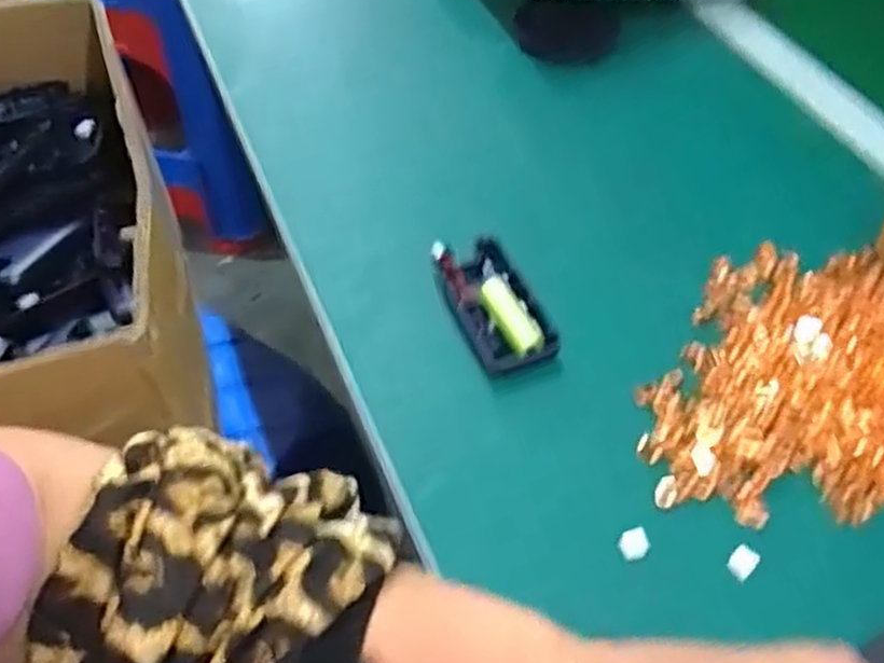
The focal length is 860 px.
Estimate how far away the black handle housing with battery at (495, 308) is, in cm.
50.0
